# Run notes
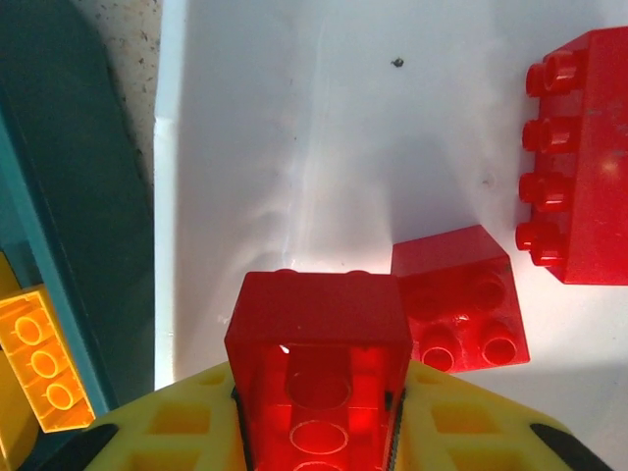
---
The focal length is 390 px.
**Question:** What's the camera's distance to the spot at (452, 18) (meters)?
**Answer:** 0.120 m

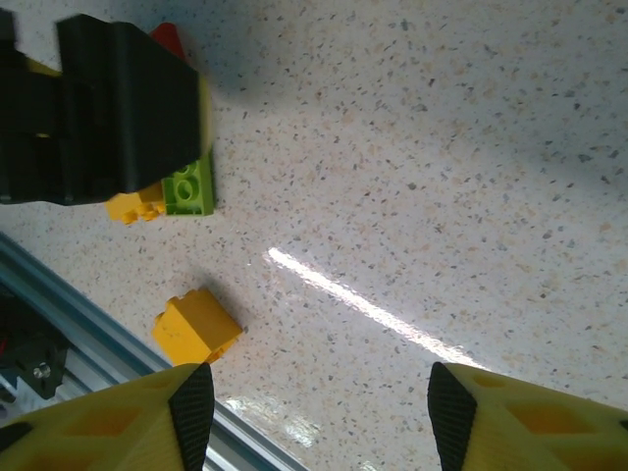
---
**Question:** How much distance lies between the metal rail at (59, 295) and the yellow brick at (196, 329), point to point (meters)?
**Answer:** 0.189 m

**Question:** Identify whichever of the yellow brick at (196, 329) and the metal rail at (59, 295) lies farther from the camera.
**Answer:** the metal rail

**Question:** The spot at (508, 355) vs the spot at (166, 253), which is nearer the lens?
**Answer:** the spot at (508, 355)

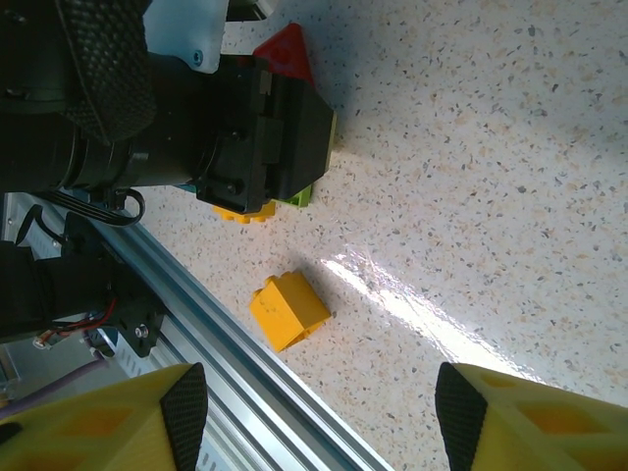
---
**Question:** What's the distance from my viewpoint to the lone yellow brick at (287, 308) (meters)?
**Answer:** 0.243 m

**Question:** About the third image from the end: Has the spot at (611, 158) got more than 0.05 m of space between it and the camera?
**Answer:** yes

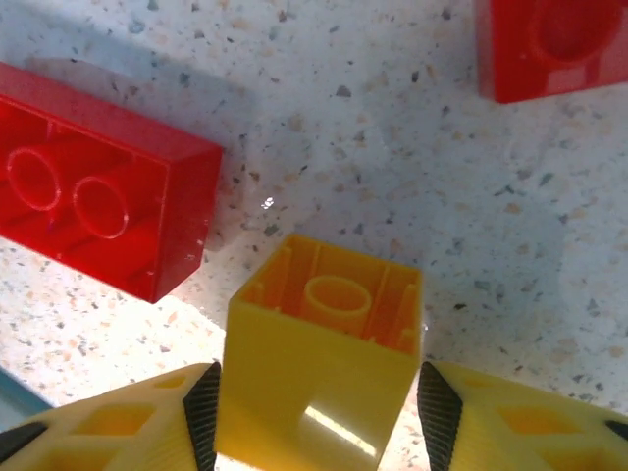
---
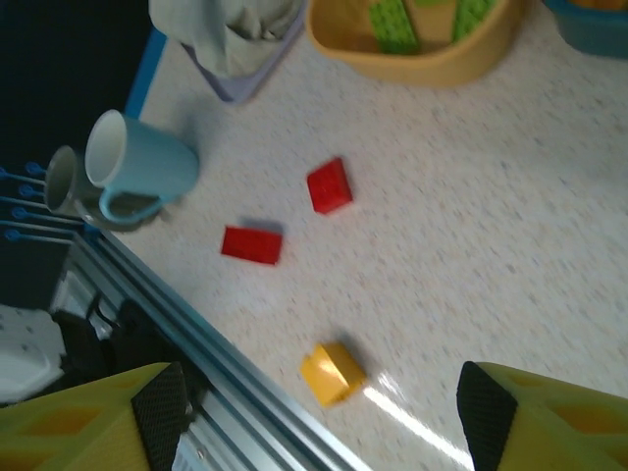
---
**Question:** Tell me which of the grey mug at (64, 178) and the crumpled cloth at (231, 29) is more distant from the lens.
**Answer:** the grey mug

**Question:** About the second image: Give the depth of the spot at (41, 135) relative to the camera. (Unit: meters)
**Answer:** 0.127 m

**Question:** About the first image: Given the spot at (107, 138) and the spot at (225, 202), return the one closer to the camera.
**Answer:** the spot at (225, 202)

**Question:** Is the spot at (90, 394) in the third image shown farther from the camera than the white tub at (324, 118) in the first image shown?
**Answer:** no

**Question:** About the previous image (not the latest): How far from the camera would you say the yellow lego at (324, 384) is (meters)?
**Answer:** 0.064 m

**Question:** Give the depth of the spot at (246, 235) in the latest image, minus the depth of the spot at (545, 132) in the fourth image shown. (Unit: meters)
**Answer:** 0.316 m

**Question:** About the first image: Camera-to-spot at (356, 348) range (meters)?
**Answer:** 0.064 m

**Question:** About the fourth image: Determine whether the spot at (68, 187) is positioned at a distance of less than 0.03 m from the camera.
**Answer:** no

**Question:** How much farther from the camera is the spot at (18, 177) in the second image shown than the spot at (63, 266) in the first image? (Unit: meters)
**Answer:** 0.023 m

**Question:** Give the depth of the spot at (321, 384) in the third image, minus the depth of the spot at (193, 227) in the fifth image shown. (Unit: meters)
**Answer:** -0.197 m

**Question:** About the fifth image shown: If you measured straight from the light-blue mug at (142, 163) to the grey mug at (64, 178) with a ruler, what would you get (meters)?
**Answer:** 0.131 m

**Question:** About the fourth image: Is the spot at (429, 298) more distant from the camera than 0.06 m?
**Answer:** yes

